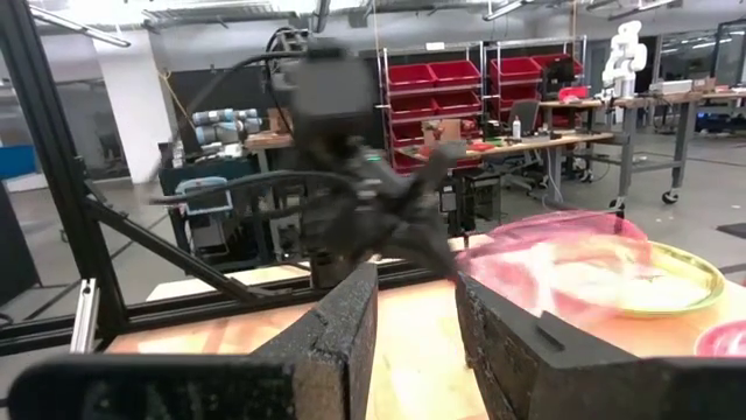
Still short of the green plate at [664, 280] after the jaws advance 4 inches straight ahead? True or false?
true
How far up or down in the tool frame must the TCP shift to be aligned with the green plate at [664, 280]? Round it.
12 centimeters down
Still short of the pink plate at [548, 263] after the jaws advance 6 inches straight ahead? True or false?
true
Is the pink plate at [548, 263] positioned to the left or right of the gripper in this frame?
right
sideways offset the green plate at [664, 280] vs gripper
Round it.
25 centimeters to the right
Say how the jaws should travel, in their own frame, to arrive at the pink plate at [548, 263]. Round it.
17 centimeters to the right, then 13 centimeters down, then 25 centimeters forward
